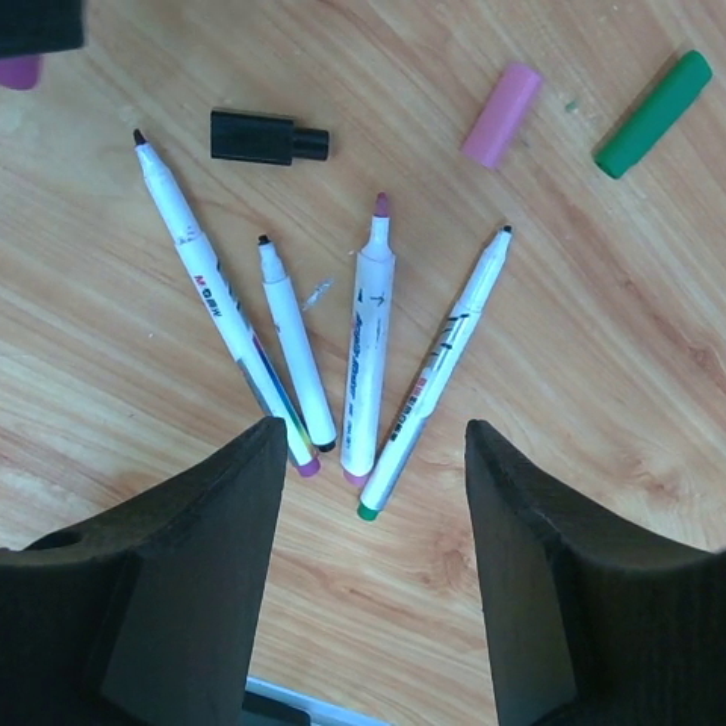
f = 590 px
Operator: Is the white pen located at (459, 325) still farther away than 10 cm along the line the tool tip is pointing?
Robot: No
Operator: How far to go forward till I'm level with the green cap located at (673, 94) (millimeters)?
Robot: 101
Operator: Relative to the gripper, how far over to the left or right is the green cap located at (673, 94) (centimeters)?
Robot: right 9.3
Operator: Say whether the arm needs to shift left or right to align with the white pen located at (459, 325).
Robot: right
